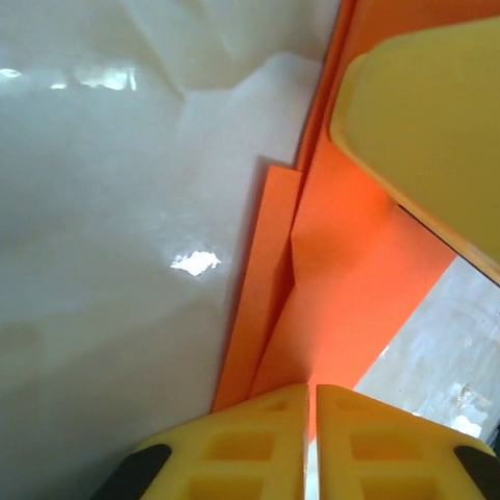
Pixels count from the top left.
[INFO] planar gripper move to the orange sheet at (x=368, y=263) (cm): right by 1.4; up by 2.6
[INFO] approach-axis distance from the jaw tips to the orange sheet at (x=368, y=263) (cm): 2.0
